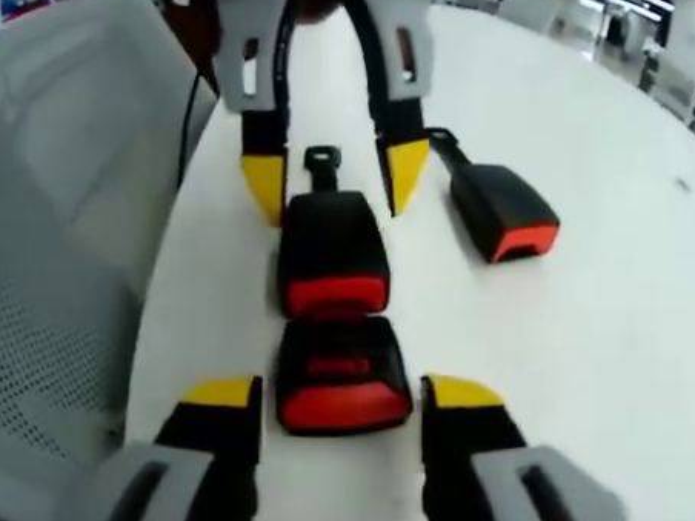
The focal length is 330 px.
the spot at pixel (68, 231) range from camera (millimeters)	131
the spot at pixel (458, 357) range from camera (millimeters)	147
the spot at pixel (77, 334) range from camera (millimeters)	124
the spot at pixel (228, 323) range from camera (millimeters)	156
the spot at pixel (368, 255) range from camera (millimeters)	146
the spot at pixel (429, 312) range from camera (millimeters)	163
